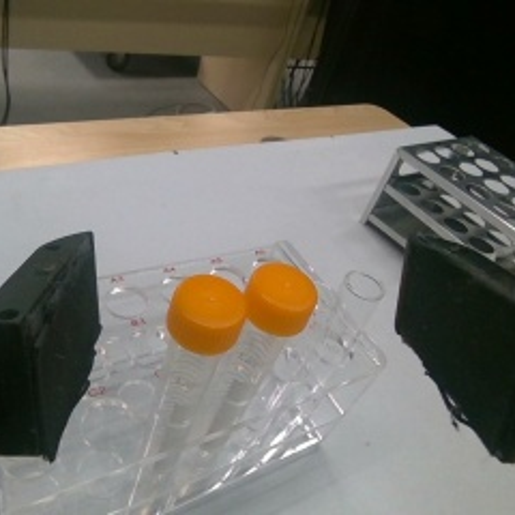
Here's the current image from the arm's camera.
### So to get the orange cap near (207, 314) to the perforated metal rack near (455, 192), are we moving it closer to the camera or farther from the camera?
farther

### which way does the orange cap near (207, 314) need to move to get to the perforated metal rack near (455, 192)? left or right?
right

### Given the orange cap near (207, 314), is the perforated metal rack near (455, 192) down or up from it in the picture?
up

### Would the robot find the orange cap near (207, 314) too wide for its fingers, which open to 0.9 centimeters? (yes/no)
yes

